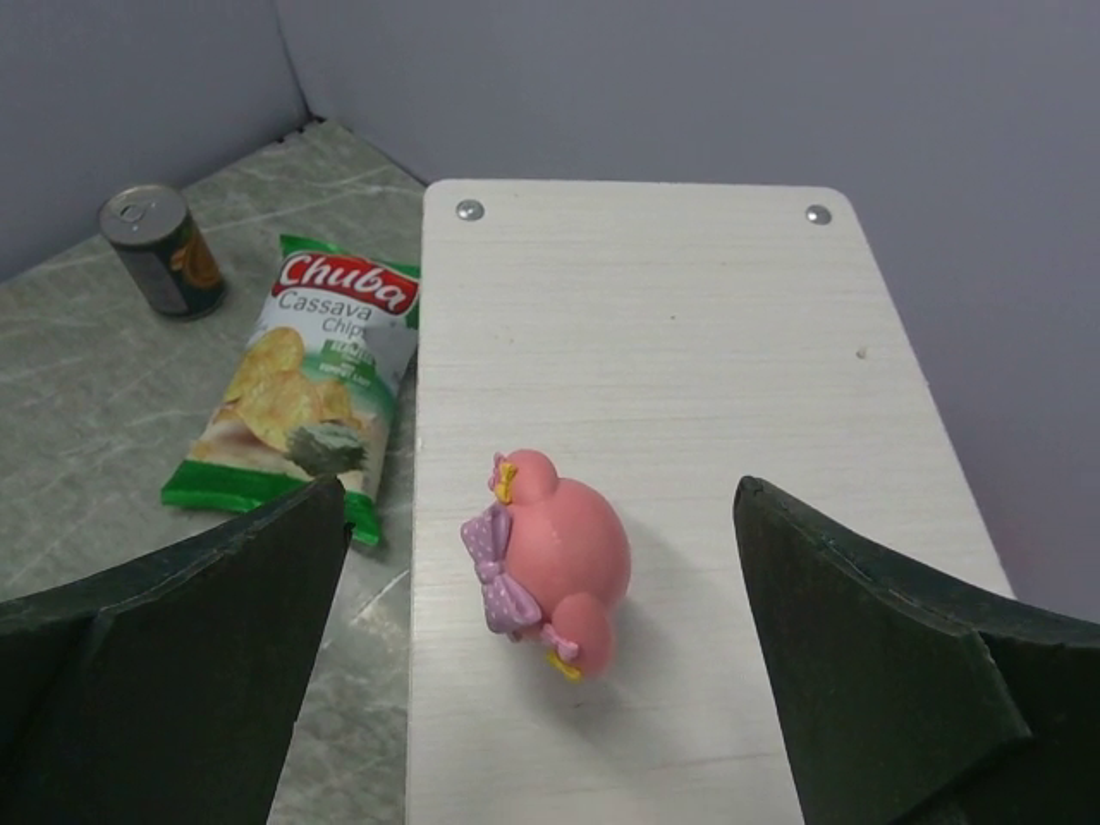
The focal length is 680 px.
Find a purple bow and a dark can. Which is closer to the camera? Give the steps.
Purple bow: pixel (513, 611), depth ≈ 15.4 cm
Dark can: pixel (146, 222), depth ≈ 58.3 cm
Depths: 15.4 < 58.3
Answer: purple bow
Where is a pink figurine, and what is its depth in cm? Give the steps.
Pixel: (547, 545)
Opposite edges: (507, 634), (595, 491)
Size in pixels = √((595 − 507)² + (634 − 491)²) = 168 px
True size ≈ 4.1 cm
Depth = focal length × true size ÷ size in pixels = 680 × 4.1 ÷ 168 = 16.6 cm
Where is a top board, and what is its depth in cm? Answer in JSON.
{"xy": [674, 339], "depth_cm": 26.6}
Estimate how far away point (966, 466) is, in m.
0.493
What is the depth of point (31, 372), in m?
0.620
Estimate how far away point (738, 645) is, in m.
0.208
